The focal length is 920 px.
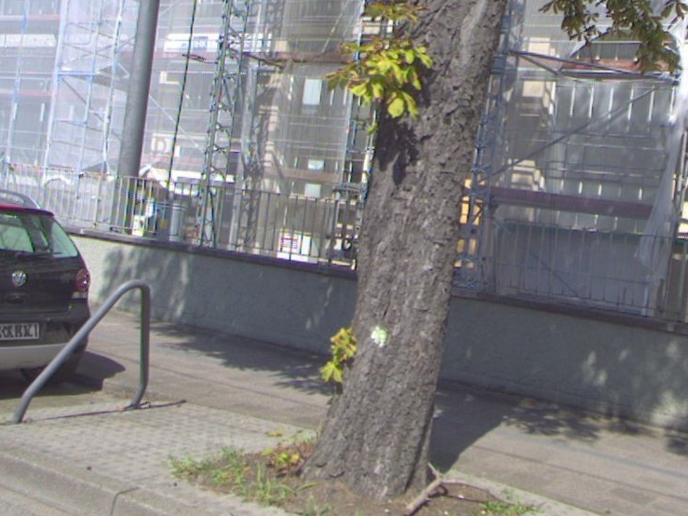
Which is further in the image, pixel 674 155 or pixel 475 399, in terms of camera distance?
pixel 674 155

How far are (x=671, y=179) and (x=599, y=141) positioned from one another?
4.11 feet

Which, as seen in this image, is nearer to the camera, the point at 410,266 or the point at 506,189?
the point at 410,266

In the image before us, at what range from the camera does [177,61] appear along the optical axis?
60.1ft

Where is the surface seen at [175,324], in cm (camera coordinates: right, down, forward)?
(-203, 79, 1160)

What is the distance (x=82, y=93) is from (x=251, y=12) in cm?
470

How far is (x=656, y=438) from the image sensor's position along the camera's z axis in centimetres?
769

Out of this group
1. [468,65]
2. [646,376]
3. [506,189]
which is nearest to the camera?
[468,65]

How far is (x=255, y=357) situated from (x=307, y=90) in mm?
9481

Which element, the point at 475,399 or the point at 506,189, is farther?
the point at 506,189

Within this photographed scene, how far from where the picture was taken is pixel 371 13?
4.78 meters

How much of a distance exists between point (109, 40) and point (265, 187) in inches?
176

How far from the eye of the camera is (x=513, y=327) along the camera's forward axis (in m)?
8.90

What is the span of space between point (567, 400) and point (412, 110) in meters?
4.73

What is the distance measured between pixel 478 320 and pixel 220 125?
9.79 meters

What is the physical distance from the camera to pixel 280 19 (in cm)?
1856

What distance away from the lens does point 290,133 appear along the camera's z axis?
18.6m

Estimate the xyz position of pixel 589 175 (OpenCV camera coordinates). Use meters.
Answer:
(3.62, -1.16, 13.17)

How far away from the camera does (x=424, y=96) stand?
480 centimetres

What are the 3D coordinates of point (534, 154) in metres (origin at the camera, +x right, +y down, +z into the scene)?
(2.92, -1.51, 13.70)

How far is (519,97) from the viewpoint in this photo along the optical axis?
1528 cm

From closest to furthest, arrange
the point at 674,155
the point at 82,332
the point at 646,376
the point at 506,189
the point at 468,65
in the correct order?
1. the point at 468,65
2. the point at 82,332
3. the point at 646,376
4. the point at 674,155
5. the point at 506,189

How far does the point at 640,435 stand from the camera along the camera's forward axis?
7.69 meters
